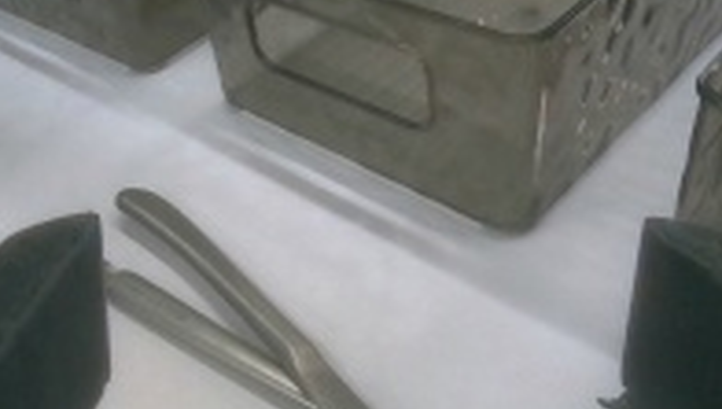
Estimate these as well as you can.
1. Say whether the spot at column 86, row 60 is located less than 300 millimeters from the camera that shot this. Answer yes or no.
No.
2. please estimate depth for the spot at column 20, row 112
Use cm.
Estimated at 35.5 centimeters.
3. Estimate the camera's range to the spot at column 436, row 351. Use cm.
I'd say 24.1 centimeters.
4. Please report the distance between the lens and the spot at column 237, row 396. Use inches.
Around 9.2 inches.
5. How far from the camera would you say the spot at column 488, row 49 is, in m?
Maybe 0.229 meters.
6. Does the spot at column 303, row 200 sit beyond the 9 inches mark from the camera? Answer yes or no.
Yes.
